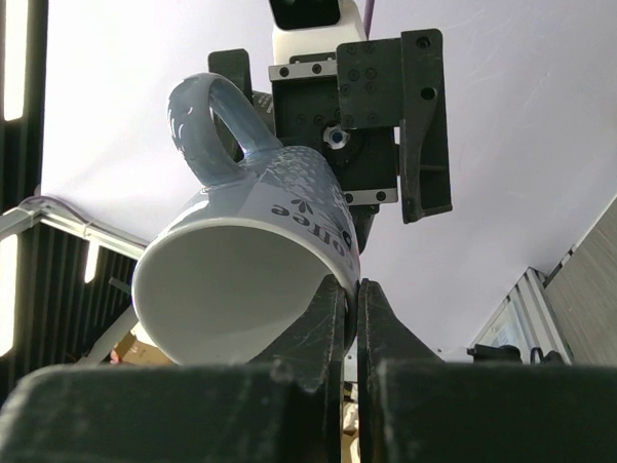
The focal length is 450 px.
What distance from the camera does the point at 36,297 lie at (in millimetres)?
3138

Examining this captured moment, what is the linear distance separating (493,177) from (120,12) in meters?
0.663

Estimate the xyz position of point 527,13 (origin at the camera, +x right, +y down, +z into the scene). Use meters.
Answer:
(0.314, -0.314, 0.602)

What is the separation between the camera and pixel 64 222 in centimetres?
92.1

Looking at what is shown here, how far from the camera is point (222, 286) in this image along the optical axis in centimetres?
16.1

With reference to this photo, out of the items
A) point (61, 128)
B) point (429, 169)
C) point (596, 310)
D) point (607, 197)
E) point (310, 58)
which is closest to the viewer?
point (429, 169)

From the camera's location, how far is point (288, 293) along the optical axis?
169mm

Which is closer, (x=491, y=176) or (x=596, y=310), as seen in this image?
(x=596, y=310)

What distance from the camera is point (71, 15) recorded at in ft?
2.502

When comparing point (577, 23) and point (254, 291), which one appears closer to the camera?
point (254, 291)

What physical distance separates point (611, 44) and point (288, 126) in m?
0.591

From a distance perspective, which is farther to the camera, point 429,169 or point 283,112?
point 283,112

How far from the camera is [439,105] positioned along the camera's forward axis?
23.2cm

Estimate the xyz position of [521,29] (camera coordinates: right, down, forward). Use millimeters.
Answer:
(310, -296, 613)

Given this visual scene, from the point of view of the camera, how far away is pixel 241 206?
0.123m

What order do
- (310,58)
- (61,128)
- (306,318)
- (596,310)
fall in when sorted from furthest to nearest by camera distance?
(61,128), (596,310), (310,58), (306,318)

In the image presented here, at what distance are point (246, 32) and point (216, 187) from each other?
2.140 ft

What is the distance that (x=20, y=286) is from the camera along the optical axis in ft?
9.760

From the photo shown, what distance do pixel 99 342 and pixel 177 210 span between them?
11.558ft

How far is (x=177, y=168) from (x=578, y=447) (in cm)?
87.9

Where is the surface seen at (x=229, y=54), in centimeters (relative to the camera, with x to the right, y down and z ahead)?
(-4.4, -10.0, 25.8)

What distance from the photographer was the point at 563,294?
65.8 centimetres

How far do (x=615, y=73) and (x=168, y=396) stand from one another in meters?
0.785
